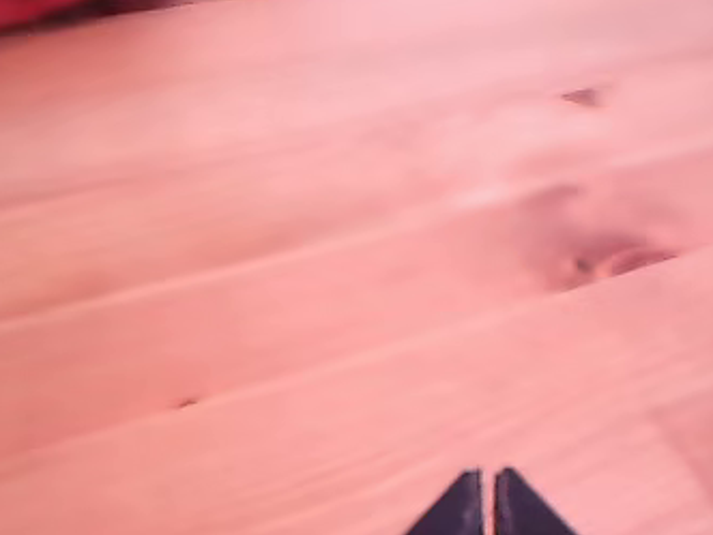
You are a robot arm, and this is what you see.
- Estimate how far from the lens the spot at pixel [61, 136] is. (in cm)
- I'd say 35.8 cm.
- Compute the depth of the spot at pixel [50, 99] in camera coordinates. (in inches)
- About 14.6 in.
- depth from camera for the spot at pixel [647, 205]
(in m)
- Around 0.362 m.
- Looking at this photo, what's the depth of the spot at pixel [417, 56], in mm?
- About 408 mm.
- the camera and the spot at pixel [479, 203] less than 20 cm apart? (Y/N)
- N.
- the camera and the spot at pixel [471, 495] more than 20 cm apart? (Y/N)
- N.
